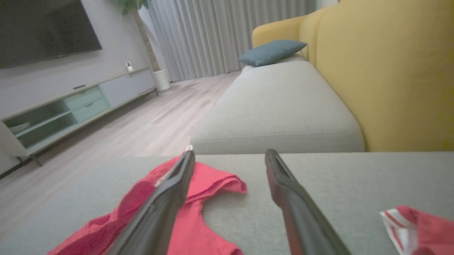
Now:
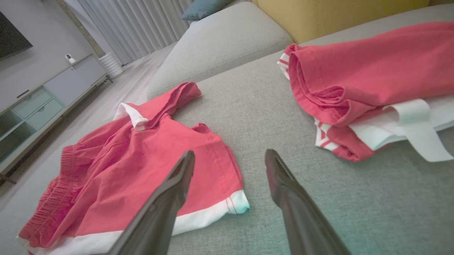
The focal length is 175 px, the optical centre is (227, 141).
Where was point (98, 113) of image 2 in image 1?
[136, 122]
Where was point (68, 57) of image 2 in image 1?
[128, 65]
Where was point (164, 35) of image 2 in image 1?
[215, 66]
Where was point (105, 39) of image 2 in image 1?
[164, 57]
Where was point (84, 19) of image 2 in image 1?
[152, 37]
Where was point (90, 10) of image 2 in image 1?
[159, 31]
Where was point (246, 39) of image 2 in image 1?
[309, 115]
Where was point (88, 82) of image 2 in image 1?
[137, 91]
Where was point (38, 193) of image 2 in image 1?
[54, 246]
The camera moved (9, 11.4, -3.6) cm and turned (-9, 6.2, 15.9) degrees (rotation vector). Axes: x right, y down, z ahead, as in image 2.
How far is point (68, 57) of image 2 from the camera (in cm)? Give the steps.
Match in image 1: (128, 65)
Lens distortion: too large to triangulate
Depth ≈ 247.8 cm
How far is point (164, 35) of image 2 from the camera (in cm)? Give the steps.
Match in image 1: (215, 66)
Lens distortion: small
Without the rotation = (215, 66) rotated by (9, -6.2, -15.9) degrees = (168, 39)
Parallax in x = 168 - 164 = 4 px, too small to triangulate
Depth ≈ 332.4 cm
